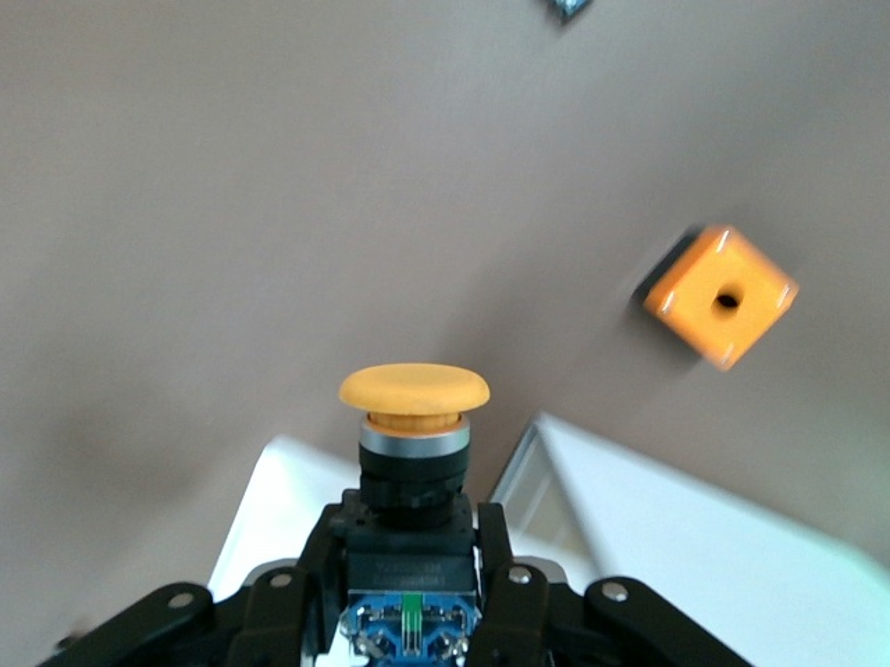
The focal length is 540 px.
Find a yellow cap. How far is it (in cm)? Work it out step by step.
Location: (406, 396)
Edge pixels: (341, 398), (488, 398)
Size in pixels = 488 - 341 = 147 px
Real size ≈ 4.0 cm
Distance from the camera = focal length × real size / size in pixels = 540 × 4.0 / 147 = 14.7 cm
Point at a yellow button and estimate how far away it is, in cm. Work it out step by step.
Location: (721, 295)
Edge pixels: (679, 258), (763, 333)
Size in pixels = √((763 - 679)² + (333 - 258)²) = 113 px
Real size ≈ 8.6 cm
Distance from the camera = focal length × real size / size in pixels = 540 × 8.6 / 113 = 41.1 cm
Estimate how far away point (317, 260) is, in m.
0.47
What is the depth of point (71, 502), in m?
0.53
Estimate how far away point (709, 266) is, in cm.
40.4
